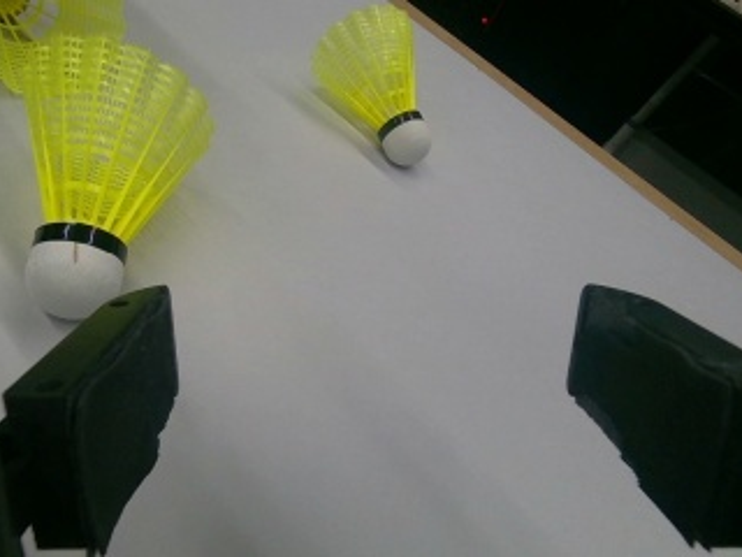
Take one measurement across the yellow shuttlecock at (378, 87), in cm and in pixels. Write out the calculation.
Physical size ≈ 4.8 cm
Edge pixels: (332, 95), (414, 81)
Size in pixels = √((414 − 332)² + (95 − 81)²) = 83 px
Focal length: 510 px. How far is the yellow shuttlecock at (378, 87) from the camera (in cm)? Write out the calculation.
Distance from the camera = focal length × physical size / size in pixels = 510 × 4.8 / 83 = 29.5 cm
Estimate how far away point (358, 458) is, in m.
0.163
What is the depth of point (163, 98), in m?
0.162
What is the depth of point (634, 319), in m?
0.081
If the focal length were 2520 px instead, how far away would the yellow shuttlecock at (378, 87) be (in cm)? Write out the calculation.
Distance from the camera = focal length × physical size / size in pixels = 2520 × 4.8 / 83 = 145.7 cm
